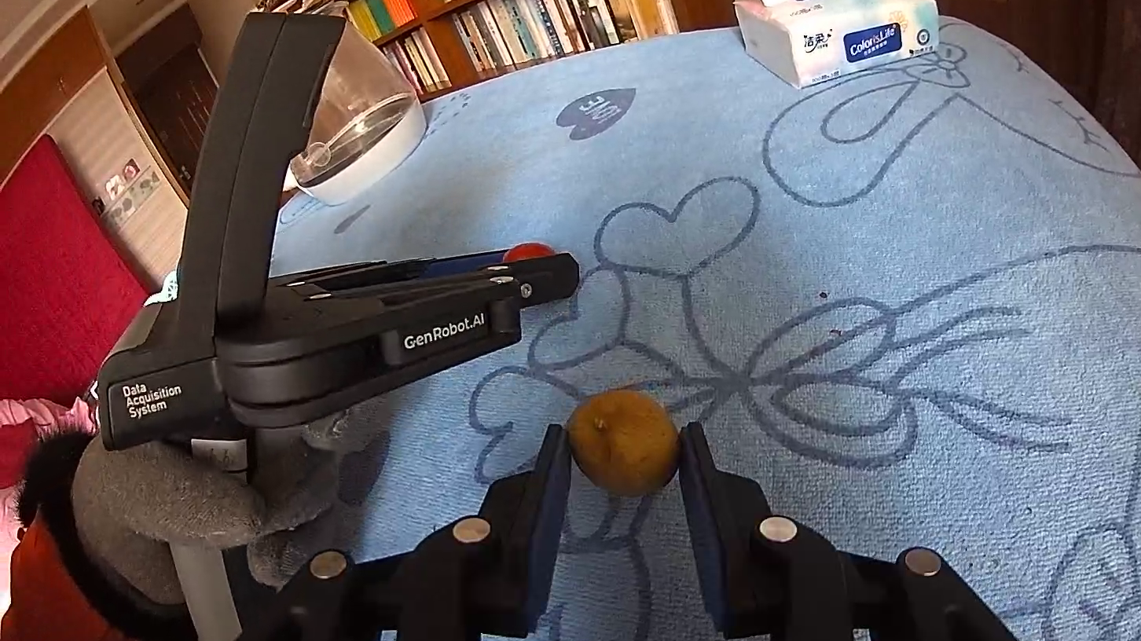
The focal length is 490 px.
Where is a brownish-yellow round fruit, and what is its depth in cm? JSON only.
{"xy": [624, 440], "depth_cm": 11.1}
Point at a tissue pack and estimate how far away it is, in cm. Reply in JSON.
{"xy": [837, 29], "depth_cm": 24.5}
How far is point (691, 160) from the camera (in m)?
0.25
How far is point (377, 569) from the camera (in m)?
0.07
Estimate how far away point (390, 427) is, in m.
0.19
